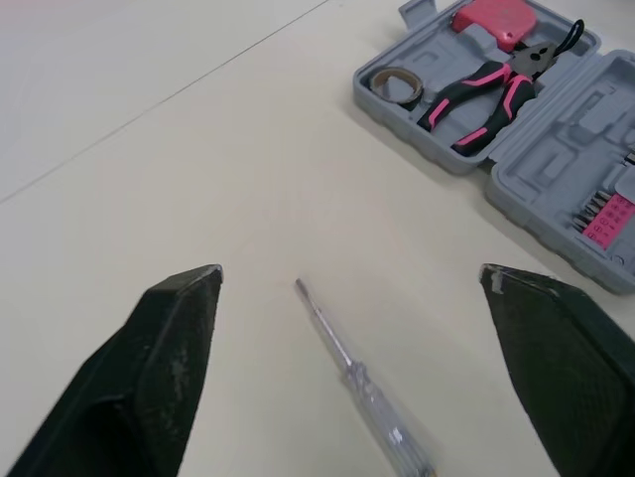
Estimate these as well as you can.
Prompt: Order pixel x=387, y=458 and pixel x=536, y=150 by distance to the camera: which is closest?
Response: pixel x=387, y=458

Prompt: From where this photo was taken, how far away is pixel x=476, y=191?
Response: 27.2cm

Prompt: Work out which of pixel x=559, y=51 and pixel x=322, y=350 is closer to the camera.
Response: pixel x=322, y=350

